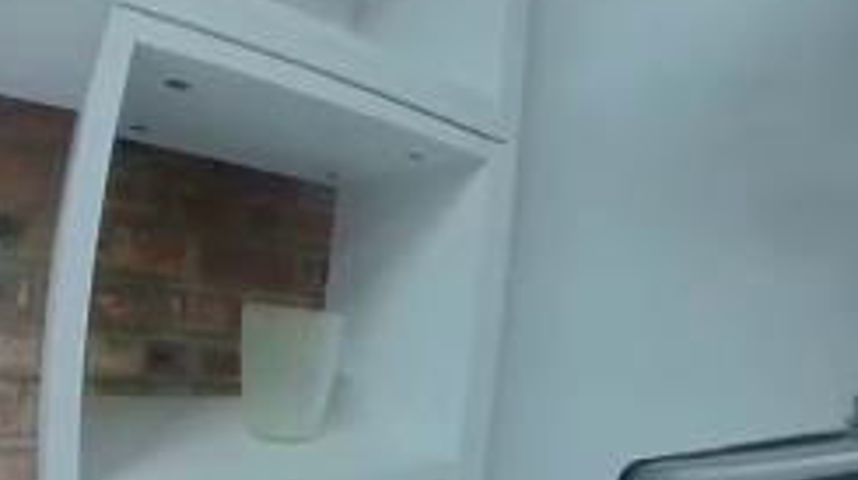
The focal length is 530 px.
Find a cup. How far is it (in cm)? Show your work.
Location: (292, 369)
Endpoints: (243, 373), (337, 373)
Size in the image = 337 − 243 = 94 px
Actual size ≈ 6.7 cm
Depth = focal length × actual size ÷ size in the image = 530 × 6.7 ÷ 94 = 37.8 cm
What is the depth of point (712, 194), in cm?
44.9
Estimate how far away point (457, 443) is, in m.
0.39
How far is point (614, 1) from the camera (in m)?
0.54
